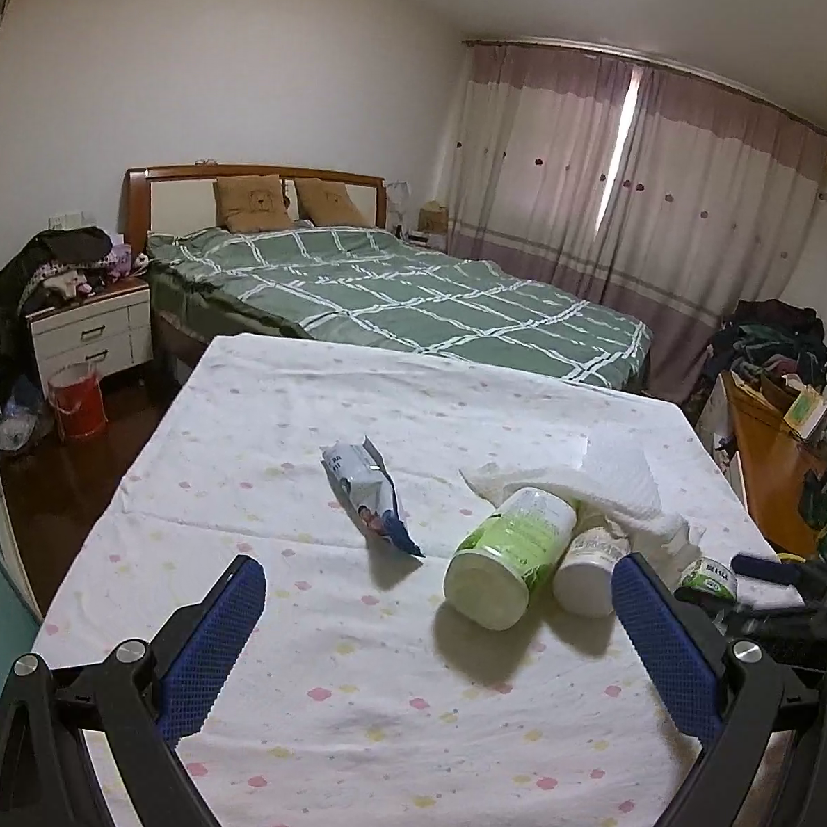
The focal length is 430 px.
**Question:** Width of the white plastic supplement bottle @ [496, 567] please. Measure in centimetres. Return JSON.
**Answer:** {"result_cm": 4.9}

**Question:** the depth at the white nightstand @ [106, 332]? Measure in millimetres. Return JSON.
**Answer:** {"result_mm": 1366}

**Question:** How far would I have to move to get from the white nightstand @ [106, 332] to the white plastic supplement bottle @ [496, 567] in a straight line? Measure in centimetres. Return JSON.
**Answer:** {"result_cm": 189.3}

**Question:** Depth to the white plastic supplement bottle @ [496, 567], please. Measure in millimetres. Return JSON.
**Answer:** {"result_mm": 215}

